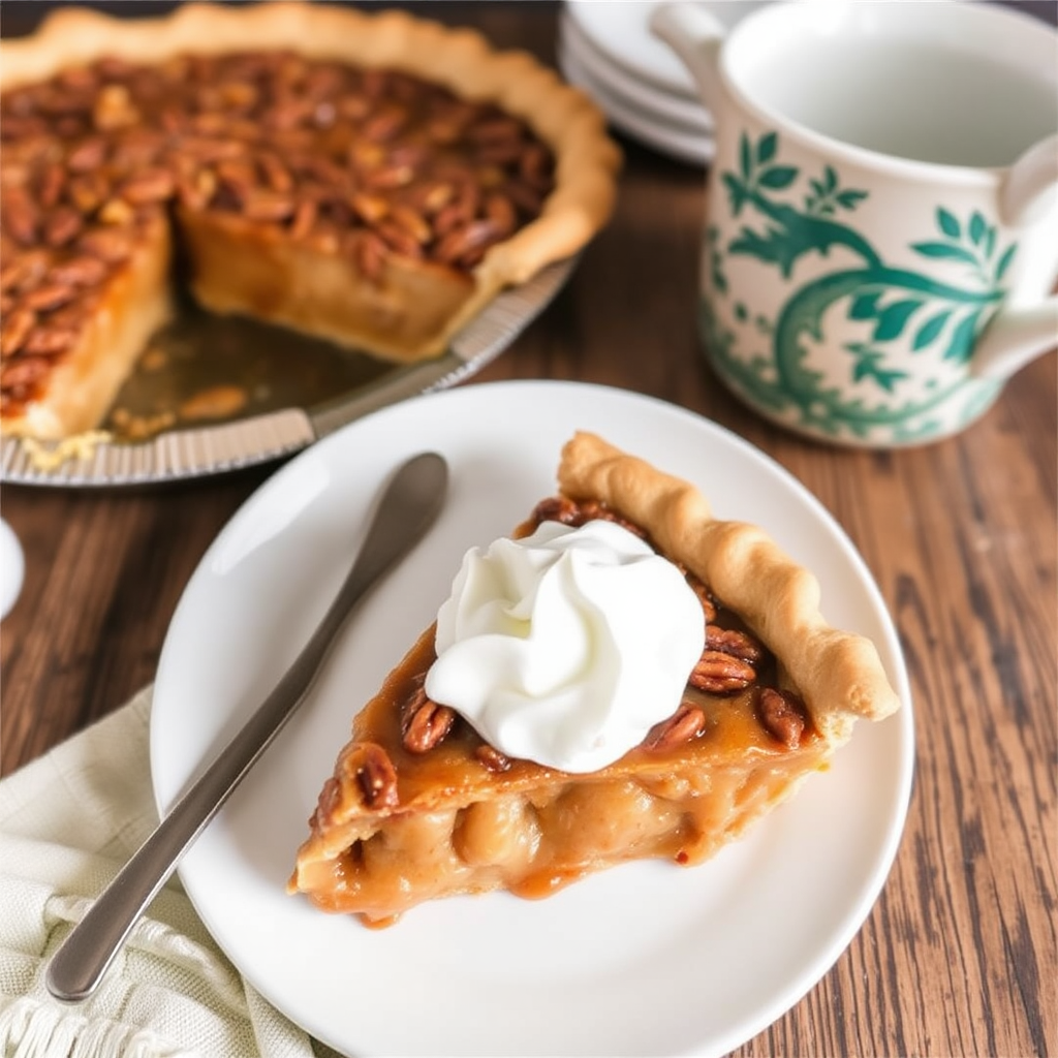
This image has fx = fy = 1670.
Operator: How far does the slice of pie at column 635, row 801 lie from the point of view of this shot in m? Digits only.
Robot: 0.328
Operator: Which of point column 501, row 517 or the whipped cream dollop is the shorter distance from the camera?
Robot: whipped cream dollop
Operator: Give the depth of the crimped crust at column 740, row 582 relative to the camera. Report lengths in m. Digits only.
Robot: 0.347
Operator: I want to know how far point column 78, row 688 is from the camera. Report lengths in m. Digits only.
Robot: 0.375
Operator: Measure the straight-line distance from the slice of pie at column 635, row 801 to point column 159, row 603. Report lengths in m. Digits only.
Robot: 0.131
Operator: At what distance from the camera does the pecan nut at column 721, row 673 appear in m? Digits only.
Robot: 0.331
